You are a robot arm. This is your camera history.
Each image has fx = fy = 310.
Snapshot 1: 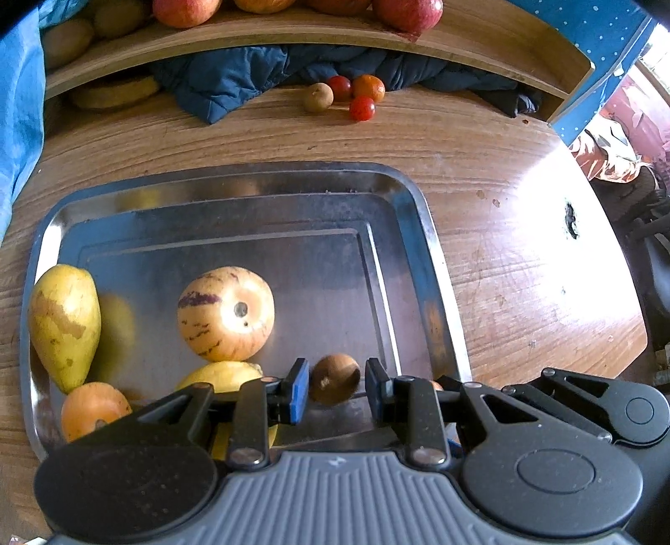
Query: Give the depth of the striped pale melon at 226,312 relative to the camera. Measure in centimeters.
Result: 13.9 centimeters
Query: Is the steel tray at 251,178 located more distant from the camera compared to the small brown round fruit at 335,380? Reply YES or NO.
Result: YES
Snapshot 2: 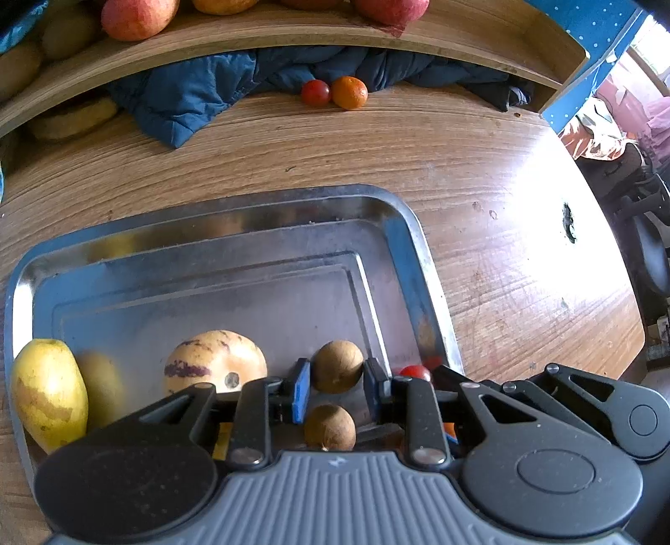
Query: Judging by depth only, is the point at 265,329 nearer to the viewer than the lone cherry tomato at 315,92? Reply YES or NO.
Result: YES
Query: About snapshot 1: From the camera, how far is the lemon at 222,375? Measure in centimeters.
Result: 12.7 centimeters
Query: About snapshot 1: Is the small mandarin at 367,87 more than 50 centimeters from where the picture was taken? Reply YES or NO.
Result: NO
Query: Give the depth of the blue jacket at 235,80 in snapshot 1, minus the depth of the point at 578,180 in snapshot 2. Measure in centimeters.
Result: -8.8 centimeters
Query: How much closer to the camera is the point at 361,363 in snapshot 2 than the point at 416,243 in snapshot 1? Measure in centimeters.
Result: 6.6 centimeters
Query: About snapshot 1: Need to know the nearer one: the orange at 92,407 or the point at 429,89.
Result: the orange at 92,407
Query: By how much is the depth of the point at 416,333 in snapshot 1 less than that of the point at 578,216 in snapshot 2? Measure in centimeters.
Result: 8.1 centimeters
